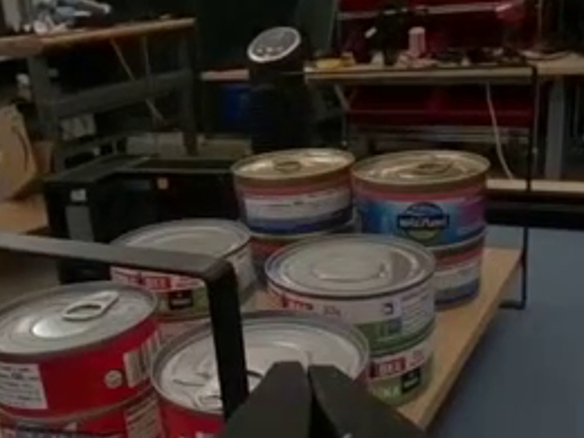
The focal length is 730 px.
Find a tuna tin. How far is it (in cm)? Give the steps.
Position in the image: (416, 187)
Edge pixels: (358, 198), (484, 198)
Size in the image = 484 - 358 = 126 px
Real size: about 7.6 cm
Depth = focal length * real size / size in the image = 730 * 7.6 / 126 = 44.0 cm
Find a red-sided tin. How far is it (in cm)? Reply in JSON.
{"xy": [68, 344], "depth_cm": 31.0}
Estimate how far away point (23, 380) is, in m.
0.31
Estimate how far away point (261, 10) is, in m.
4.51
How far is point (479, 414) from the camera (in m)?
0.43
